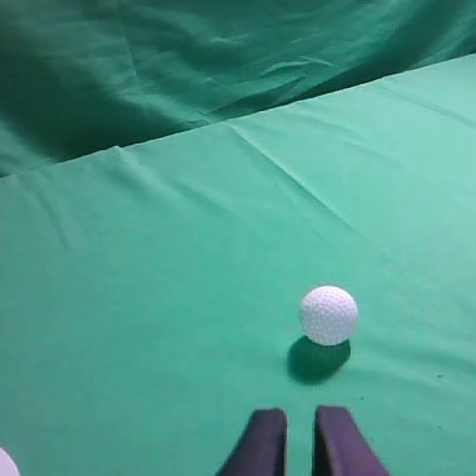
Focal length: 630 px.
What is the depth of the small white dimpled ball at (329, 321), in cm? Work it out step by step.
Physical span ≈ 3.8 cm
Edges: (329, 286), (329, 344)
Span in the image = 344 - 286 = 58 px
Depth = focal length × physical span / span in the image = 630 × 3.8 / 58 = 41.3 cm
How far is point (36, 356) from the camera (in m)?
0.441
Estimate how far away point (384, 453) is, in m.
0.357
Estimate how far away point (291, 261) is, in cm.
51.3
